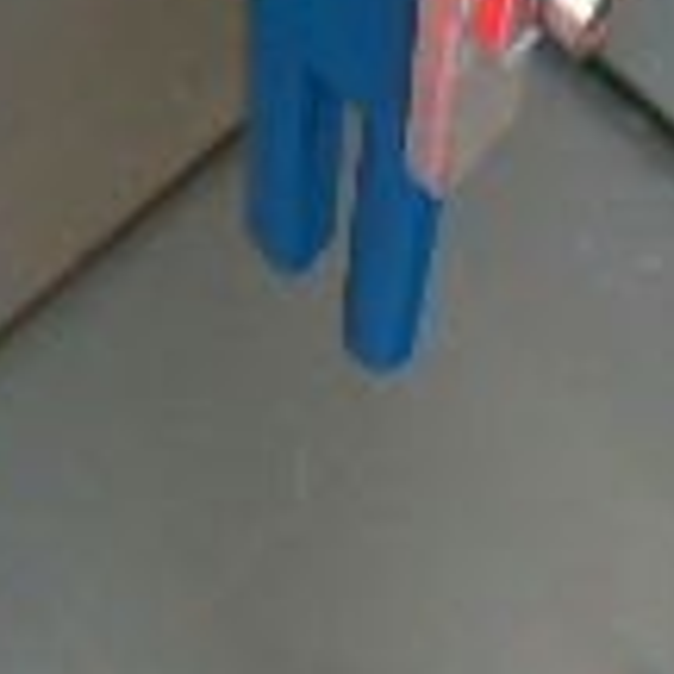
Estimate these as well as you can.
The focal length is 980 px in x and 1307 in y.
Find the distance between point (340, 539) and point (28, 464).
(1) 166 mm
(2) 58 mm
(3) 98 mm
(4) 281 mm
(3) 98 mm

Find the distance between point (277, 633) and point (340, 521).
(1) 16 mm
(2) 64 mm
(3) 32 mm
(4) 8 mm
(3) 32 mm

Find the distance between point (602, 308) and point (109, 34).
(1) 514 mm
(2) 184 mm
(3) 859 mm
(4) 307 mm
(2) 184 mm

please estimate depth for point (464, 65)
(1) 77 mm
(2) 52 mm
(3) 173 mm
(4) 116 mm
(4) 116 mm

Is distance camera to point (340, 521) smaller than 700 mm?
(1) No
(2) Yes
(2) Yes

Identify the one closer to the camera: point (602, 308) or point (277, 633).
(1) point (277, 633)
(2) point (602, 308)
(1) point (277, 633)

